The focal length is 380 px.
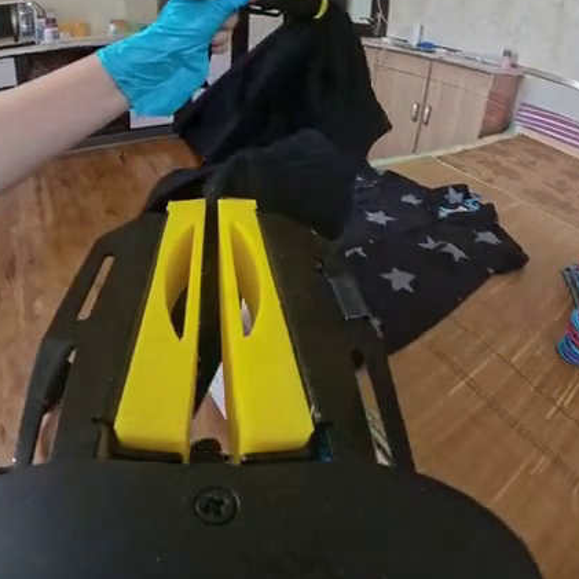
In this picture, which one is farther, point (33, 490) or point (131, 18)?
point (131, 18)

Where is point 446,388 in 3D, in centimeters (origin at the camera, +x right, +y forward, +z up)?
(22.2, 52.7, -14.4)

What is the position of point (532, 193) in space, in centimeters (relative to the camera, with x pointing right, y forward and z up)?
(86.0, 118.8, 28.5)

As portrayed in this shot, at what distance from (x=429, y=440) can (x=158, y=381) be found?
0.472 metres

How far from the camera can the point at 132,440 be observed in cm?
6.1

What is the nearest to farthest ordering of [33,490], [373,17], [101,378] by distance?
1. [33,490]
2. [101,378]
3. [373,17]

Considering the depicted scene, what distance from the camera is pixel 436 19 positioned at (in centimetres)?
195.0

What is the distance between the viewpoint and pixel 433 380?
21.18 inches

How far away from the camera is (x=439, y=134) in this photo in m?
1.879

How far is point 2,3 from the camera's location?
1.538 meters

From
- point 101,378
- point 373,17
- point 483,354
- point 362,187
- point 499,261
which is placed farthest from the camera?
point 373,17

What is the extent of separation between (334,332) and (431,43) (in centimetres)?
264.9

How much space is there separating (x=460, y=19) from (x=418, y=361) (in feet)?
7.409

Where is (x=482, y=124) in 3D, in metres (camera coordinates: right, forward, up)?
(0.988, 1.688, 0.756)

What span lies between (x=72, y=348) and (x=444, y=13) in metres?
2.663

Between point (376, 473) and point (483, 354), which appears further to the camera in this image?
point (483, 354)

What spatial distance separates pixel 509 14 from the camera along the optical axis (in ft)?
5.230

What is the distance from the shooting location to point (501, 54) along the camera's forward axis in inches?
68.63

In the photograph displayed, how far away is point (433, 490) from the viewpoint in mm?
57

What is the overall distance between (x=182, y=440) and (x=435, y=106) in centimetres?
217.0

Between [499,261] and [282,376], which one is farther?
[499,261]

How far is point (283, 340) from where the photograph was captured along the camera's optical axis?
0.260ft

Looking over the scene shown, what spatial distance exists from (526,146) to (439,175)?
87.3 centimetres
